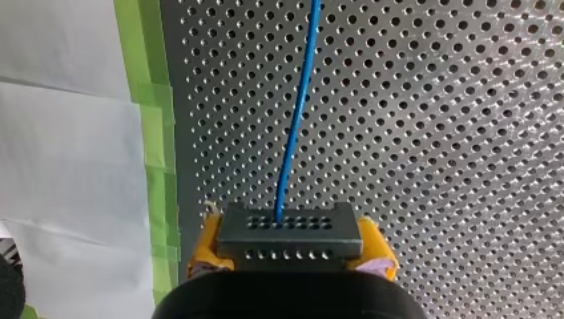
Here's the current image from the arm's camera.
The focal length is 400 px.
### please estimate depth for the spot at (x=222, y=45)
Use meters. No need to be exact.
Depth: 0.42 m.

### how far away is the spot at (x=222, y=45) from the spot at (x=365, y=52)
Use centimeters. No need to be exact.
I get 15 cm.

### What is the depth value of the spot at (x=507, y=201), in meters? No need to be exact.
It's about 0.44 m away.

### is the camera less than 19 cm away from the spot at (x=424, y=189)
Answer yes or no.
no

